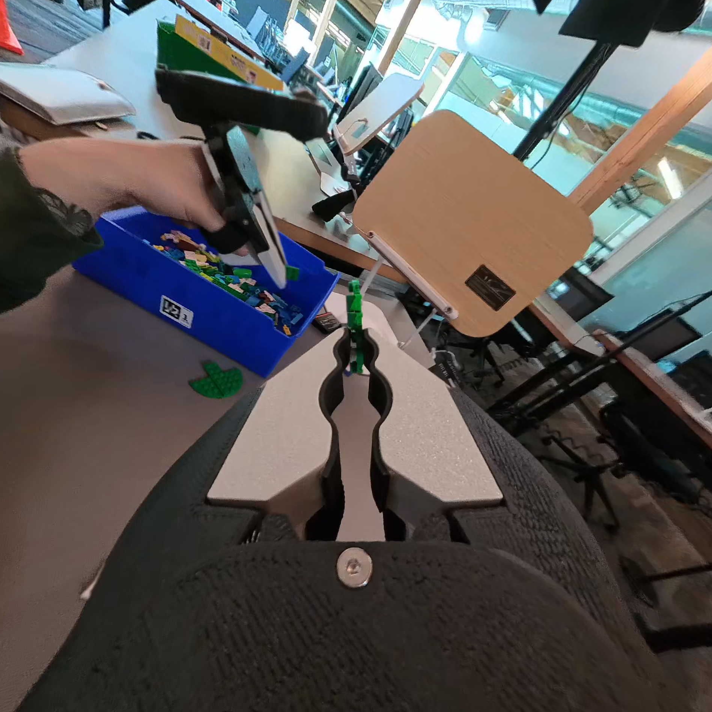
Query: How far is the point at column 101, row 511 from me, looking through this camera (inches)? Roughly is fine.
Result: Roughly 9 in.
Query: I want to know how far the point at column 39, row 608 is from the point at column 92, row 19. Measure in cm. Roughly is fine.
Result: Looks like 554 cm.
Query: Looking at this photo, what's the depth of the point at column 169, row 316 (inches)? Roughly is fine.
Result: Approximately 15 in.
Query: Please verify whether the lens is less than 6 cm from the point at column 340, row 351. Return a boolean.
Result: false
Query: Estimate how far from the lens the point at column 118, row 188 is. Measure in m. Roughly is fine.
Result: Approximately 0.23 m.
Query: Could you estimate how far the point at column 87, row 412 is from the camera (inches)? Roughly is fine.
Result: 11 in.
